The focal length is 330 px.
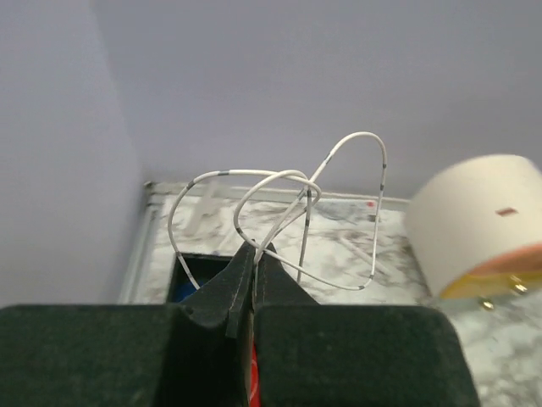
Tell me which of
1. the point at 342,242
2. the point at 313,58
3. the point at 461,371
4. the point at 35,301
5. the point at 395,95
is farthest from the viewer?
the point at 342,242

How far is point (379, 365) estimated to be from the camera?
0.098ft

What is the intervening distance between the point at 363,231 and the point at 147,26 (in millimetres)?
549

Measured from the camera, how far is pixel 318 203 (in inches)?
29.54

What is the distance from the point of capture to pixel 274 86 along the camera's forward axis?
55.1 cm

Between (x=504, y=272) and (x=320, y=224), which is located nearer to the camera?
(x=504, y=272)

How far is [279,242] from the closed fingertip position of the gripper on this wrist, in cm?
53.5

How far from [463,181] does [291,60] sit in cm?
33.2

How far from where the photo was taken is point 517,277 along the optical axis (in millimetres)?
504

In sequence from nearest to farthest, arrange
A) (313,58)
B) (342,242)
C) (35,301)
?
(35,301)
(313,58)
(342,242)

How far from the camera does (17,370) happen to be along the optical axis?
30 millimetres

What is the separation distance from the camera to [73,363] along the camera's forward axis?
0.030 metres

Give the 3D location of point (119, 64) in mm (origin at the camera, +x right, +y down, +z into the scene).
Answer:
(-243, -226, 518)

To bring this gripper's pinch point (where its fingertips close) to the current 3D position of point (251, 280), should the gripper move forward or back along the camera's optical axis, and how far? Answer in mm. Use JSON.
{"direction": "back", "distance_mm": 49}

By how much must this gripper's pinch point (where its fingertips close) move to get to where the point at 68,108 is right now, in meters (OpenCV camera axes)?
(-0.249, -0.141, 0.259)

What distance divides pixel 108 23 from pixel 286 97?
0.286 meters

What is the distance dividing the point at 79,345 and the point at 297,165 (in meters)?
0.686

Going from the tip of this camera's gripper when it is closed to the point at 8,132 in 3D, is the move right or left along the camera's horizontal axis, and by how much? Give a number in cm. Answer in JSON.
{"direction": "left", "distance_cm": 24.3}

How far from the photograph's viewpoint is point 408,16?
1.505 ft

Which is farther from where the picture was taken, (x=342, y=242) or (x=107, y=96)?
(x=342, y=242)

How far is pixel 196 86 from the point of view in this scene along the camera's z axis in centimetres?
55.3

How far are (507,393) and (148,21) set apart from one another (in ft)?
2.687

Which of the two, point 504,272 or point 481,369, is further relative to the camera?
point 481,369

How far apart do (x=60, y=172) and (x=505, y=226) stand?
593 millimetres

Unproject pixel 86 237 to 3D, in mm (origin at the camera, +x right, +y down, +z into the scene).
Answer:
(-271, 44, 478)

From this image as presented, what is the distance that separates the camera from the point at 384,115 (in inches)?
23.47

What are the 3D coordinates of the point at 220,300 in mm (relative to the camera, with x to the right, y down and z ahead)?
(-13, 23, 82)
